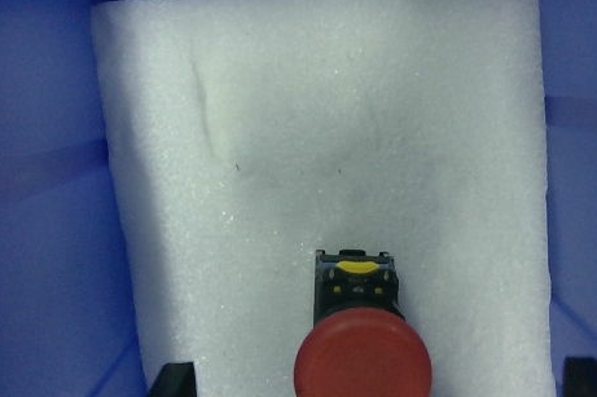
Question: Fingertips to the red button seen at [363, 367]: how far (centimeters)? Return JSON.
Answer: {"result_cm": 0.7}

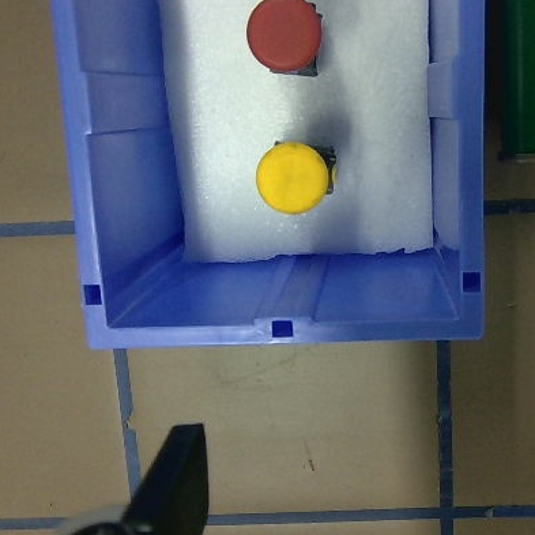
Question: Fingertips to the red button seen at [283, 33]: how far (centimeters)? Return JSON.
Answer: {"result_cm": 21.9}

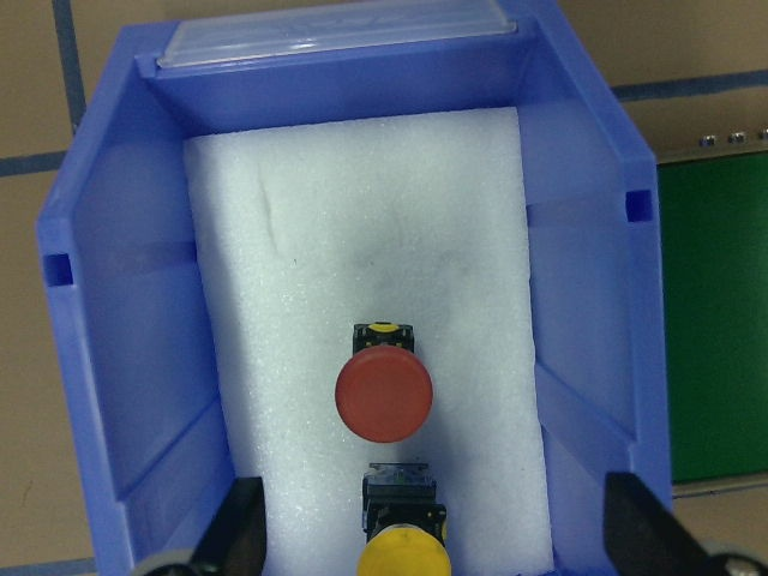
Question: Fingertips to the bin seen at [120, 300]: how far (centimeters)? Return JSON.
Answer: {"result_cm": 13.3}

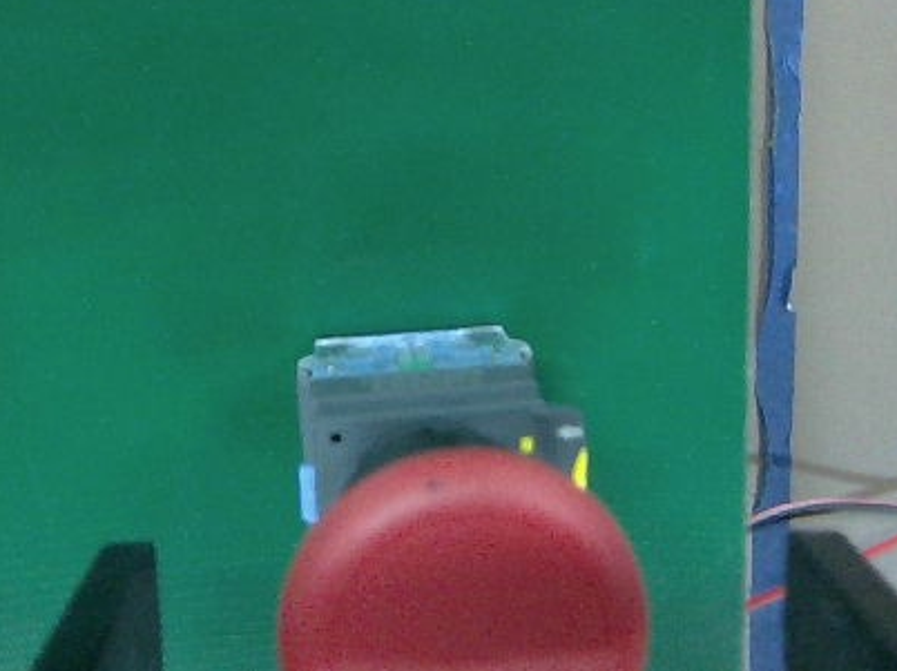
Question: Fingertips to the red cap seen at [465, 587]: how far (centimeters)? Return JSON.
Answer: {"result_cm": 1.5}

